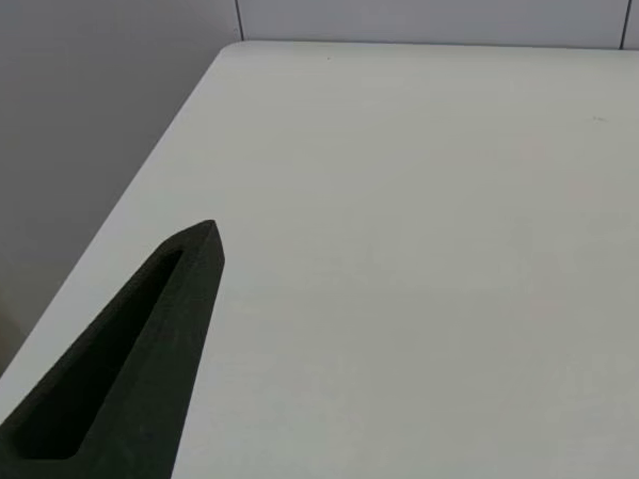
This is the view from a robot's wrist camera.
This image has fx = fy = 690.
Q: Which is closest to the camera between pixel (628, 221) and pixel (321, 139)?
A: Pixel (628, 221)
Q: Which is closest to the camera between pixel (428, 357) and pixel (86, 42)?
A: Pixel (428, 357)
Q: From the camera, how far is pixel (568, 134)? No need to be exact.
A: Approx. 56 cm
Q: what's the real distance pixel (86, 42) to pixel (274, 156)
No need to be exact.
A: Approx. 34 cm
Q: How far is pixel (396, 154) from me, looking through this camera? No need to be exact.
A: Approx. 55 cm
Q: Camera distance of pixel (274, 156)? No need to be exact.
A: Approx. 55 cm
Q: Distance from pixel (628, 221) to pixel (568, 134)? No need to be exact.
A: Approx. 12 cm
